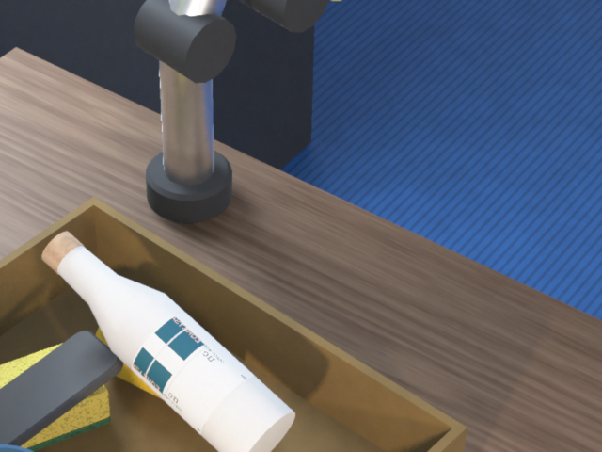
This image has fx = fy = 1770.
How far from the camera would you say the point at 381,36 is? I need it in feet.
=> approximately 10.8 feet
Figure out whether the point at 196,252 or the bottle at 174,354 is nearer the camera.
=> the bottle at 174,354
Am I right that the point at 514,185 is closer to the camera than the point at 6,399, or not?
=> nope
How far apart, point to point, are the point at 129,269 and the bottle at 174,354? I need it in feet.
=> approximately 0.7 feet
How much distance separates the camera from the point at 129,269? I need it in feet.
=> approximately 5.0 feet
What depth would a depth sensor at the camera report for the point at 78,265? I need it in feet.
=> approximately 4.5 feet
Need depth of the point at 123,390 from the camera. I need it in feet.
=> approximately 4.8 feet
